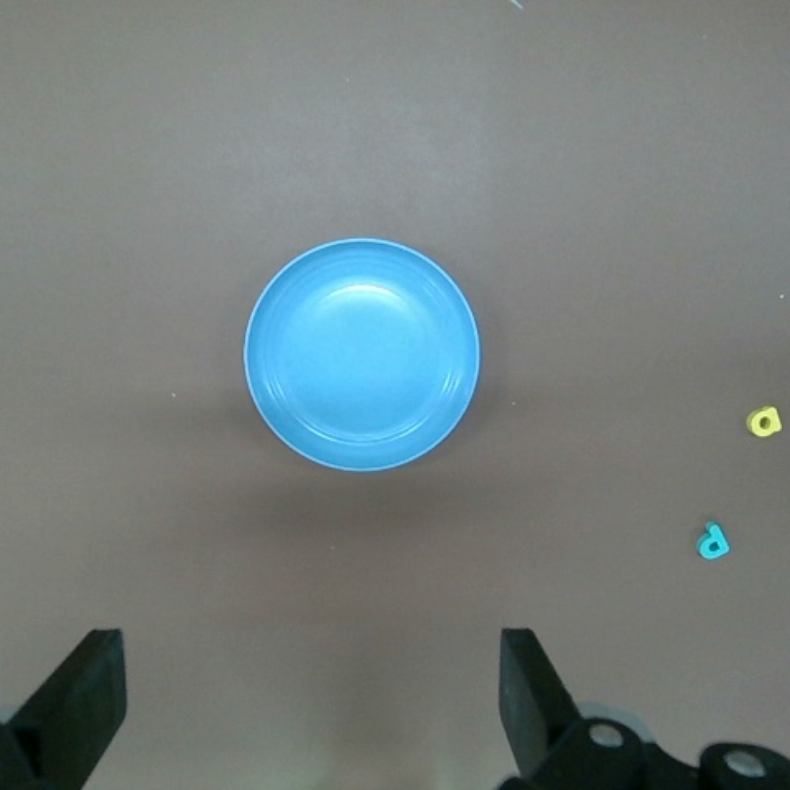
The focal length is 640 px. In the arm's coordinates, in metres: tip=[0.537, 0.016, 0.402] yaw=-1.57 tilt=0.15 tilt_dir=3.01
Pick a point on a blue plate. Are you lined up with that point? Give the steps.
Blue plate: at (361, 354)
Going straight down, the gripper lands at: (351, 363)
Gap right in the image ~ 0.009 m
Gap up in the image ~ 0.008 m
Image right, in the arm's axes = (cos(yaw), sin(yaw)) = (cos(-1.57), sin(-1.57)) = (0.001, -1.000)
Image up, in the arm's axes = (-sin(yaw), cos(yaw)) = (1.000, 0.001)
Move = gap right * image right + gap up * image up = 0.009 * (0.001, -1.000) + 0.008 * (1.000, 0.001) = (0.008, -0.009) m
New position = tip + move = (0.537, 0.016) + (0.008, -0.009) = (0.545, 0.007) m
Distance to move = sqrt(0.008**2 + (-0.009)**2) = 0.012 m
Lined up (within 0.02 m)? 0.012 < 0.02, so yes
